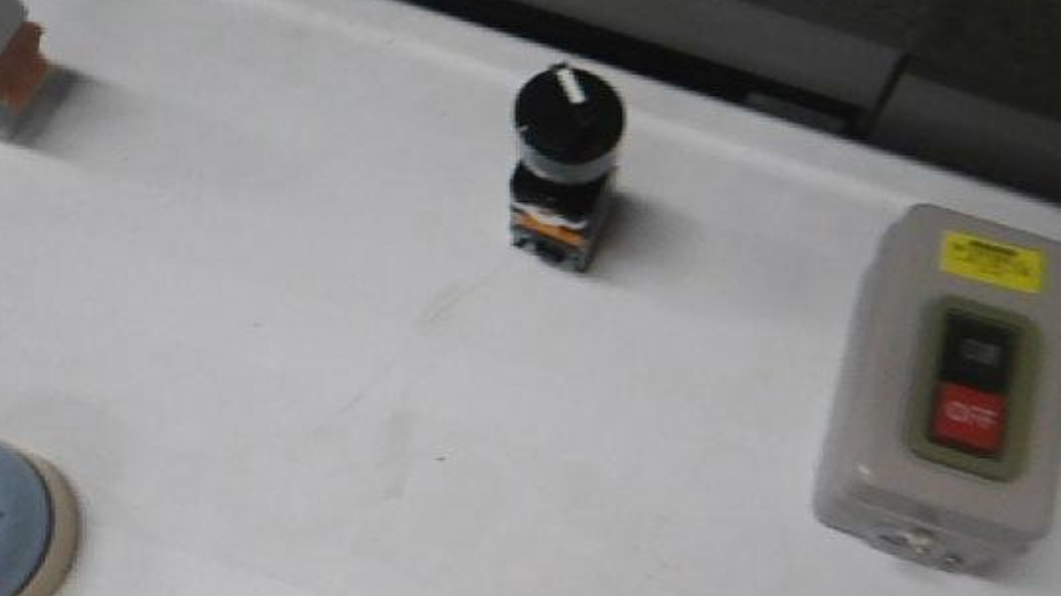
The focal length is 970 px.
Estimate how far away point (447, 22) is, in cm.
38.1
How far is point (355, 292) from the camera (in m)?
0.340
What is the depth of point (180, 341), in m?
0.331
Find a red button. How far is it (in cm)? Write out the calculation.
Pixel: (969, 414)
Edge pixels: (935, 410), (1002, 427)
Span in pixels = sqrt((1002 - 935)^2 + (427 - 410)^2) = 69 px
Physical span: about 2.0 cm
Distance = focal length * physical span / span in pixels = 970 * 2.0 / 69 = 28.1 cm
